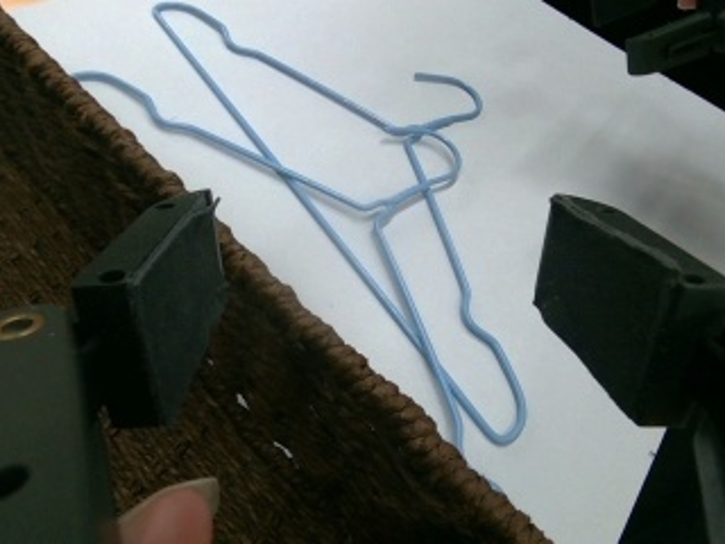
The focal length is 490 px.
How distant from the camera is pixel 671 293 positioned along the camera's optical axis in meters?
0.077

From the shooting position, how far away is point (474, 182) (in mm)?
357

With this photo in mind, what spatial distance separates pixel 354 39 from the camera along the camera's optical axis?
419mm

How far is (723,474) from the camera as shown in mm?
70

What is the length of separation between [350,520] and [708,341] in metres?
0.159

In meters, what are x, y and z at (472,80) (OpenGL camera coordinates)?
(0.096, 0.167, -0.429)

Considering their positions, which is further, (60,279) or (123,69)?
(123,69)

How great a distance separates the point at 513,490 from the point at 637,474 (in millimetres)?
76

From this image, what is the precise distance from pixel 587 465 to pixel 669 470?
57mm

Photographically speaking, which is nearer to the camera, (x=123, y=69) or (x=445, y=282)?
(x=445, y=282)

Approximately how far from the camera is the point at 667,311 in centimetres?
7.7

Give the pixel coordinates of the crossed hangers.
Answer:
(440, 261)

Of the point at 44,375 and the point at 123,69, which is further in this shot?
the point at 123,69

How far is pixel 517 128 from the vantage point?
0.406 meters

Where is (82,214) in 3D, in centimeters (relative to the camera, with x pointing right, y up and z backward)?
(-13.7, 2.8, -23.7)

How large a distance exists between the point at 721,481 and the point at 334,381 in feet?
0.276

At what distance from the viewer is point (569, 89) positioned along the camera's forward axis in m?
0.459

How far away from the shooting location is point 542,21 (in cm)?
52.0
